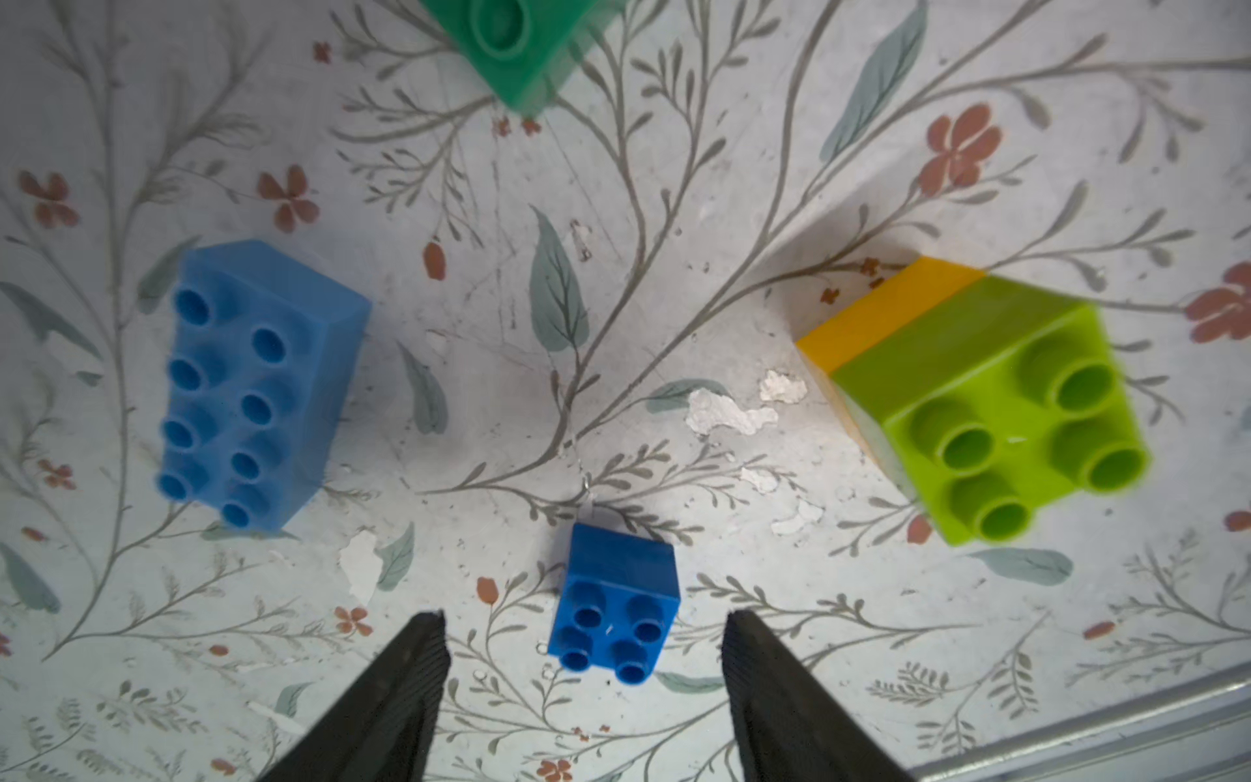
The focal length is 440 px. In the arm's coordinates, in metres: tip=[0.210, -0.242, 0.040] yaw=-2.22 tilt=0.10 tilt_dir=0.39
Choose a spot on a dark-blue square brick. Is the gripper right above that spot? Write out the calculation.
Dark-blue square brick: at (615, 608)
Going straight down, the gripper lands at: (605, 540)
Error right in the picture ≈ 0.004 m
Error up in the picture ≈ -0.013 m
Picture right, in the arm's axes = (cos(yaw), sin(yaw)) = (cos(-2.22), sin(-2.22)) = (-0.605, -0.797)
Picture up, in the arm's axes = (-sin(yaw), cos(yaw)) = (0.797, -0.605)
Move = error right * picture right + error up * picture up = 0.004 * (-0.605, -0.797) + (-0.013) * (0.797, -0.605) = (-0.013, 0.005) m
New position = tip + move = (0.210, -0.242) + (-0.013, 0.005) = (0.197, -0.237) m
Distance to move = sqrt((-0.013)^2 + 0.005^2) = 0.014 m
Lined up (within 0.02 m)? 0.014 < 0.02, so yes
